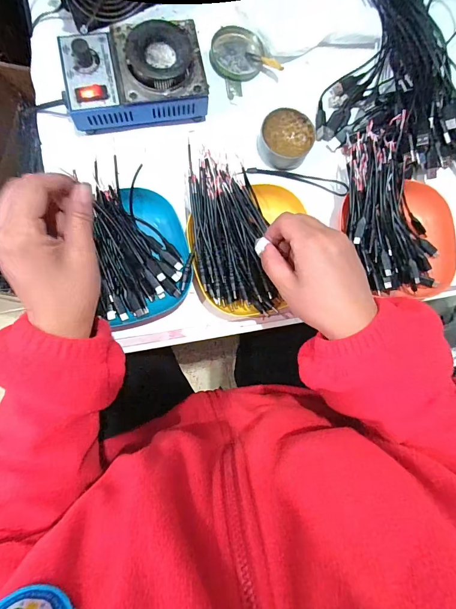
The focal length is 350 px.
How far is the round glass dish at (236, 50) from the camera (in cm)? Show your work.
Edges: (235, 26), (235, 82)
Actual size ≈ 7.0 cm
Apparent size = 82 - 26 = 56 px
Distance from the camera = focal length × actual size / apparent size = 350 × 7.0 / 56 = 43.8 cm
